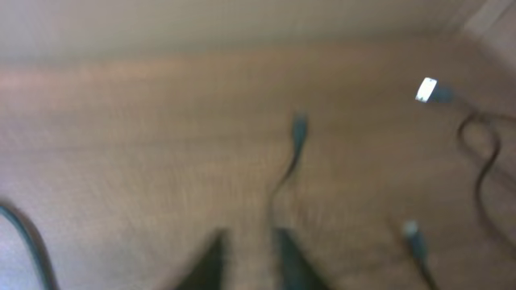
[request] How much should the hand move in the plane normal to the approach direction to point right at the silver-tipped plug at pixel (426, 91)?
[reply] Right by 191 mm / up by 4 mm.
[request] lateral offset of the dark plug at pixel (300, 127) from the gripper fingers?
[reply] Right by 40 mm.
